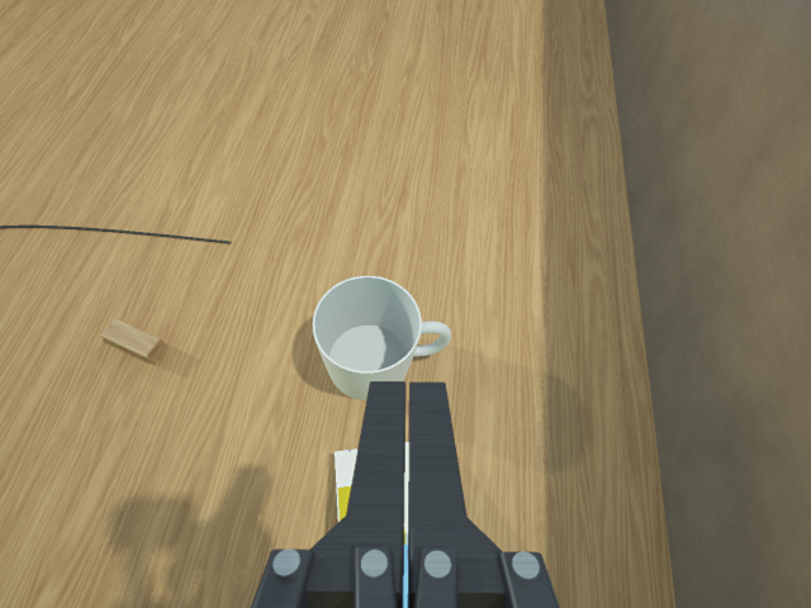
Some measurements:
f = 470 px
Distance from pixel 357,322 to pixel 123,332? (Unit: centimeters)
21.0
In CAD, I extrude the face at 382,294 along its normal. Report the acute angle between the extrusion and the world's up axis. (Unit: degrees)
87
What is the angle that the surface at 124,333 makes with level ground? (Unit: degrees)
0
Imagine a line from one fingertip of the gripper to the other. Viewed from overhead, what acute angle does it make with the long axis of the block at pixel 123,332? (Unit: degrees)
23
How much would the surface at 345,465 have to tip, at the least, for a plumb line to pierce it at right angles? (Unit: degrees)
21
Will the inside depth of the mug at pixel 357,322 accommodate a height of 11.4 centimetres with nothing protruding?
no
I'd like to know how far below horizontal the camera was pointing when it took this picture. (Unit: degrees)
61
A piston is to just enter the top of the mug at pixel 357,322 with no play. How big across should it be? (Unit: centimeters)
8.3
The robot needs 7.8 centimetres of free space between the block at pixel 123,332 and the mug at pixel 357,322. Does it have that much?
yes
